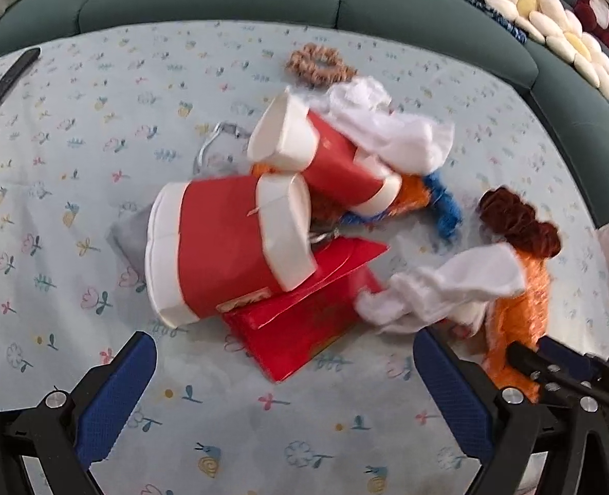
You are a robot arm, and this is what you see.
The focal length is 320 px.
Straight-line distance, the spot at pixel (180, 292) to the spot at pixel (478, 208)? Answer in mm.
About 249 mm

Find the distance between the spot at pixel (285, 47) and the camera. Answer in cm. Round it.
About 33 cm

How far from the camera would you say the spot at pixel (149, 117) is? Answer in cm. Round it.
About 24 cm

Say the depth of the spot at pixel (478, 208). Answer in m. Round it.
About 0.25 m

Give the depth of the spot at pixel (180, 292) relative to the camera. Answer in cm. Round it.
About 15 cm

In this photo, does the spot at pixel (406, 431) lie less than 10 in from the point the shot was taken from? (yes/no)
Yes

